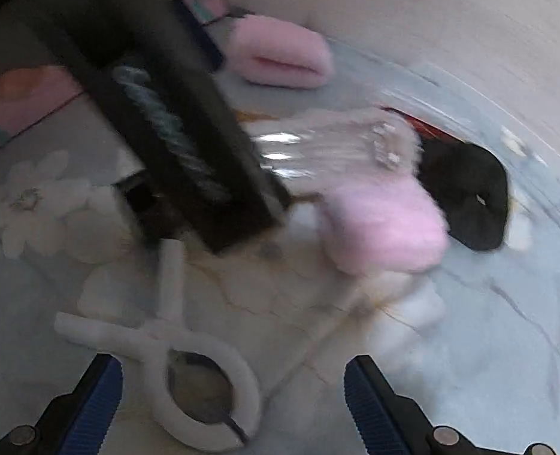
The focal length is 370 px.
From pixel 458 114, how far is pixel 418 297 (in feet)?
0.63

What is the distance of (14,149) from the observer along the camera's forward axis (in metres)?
0.21

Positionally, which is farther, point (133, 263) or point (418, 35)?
point (418, 35)

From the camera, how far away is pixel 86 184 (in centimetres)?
19.9

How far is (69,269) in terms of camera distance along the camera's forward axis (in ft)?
0.53

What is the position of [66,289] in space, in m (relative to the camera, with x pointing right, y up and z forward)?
(-0.103, -0.029, 0.155)

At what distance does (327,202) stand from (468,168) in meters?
0.09

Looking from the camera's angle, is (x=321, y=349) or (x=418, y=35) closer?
(x=321, y=349)

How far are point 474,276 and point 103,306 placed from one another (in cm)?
19.9

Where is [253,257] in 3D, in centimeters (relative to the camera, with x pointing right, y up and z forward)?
(-1.3, -1.4, 17.8)

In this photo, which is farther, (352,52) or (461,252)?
(352,52)

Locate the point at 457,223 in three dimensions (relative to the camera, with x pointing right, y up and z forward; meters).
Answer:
(0.101, 0.004, 0.193)

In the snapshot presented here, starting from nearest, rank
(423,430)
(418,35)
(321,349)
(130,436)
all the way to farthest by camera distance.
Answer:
(423,430) → (130,436) → (321,349) → (418,35)

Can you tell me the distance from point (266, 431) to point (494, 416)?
11.8cm

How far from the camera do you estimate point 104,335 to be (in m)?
0.14

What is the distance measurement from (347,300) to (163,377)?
0.09m

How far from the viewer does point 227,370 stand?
136mm

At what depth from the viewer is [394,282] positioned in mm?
182

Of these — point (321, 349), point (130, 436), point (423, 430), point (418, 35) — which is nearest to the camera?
point (423, 430)

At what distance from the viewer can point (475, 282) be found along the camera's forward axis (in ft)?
0.62

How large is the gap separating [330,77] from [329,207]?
17.0 cm

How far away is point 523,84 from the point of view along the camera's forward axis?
24.4 centimetres

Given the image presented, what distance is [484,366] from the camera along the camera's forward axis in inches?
6.35
